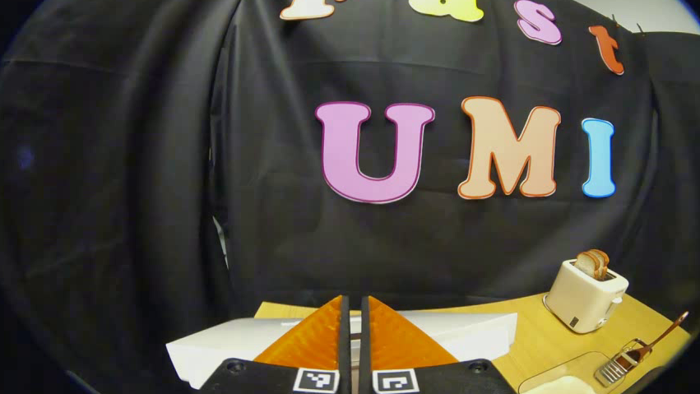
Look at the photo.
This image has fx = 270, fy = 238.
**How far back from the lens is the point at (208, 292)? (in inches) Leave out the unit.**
23.4

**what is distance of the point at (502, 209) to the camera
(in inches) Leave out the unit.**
24.4

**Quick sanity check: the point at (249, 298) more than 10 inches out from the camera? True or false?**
true

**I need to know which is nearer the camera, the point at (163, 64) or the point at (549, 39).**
point at (163, 64)

